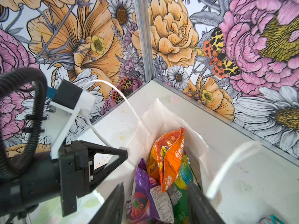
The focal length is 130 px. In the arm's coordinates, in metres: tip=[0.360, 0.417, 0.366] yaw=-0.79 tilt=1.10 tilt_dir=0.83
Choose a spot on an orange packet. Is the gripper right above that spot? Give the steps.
Orange packet: pixel (169, 153)
Going straight down, the gripper lands at: (161, 205)
Offset right in the picture ≈ 0.017 m
Offset up in the picture ≈ 0.081 m
Picture right, in the arm's axes = (cos(yaw), sin(yaw)) = (cos(-0.79), sin(-0.79)) = (0.704, -0.710)
Picture up, in the arm's axes = (-sin(yaw), cos(yaw)) = (0.710, 0.704)
Move = offset right * picture right + offset up * picture up = 0.017 * (0.704, -0.710) + 0.081 * (0.710, 0.704) = (0.069, 0.045) m
New position = tip + move = (0.360, 0.417) + (0.069, 0.045) = (0.429, 0.462) m
Distance to move = sqrt(0.069^2 + 0.045^2) = 0.082 m
Lined up (within 0.02 m)? 0.082 >= 0.02, so no
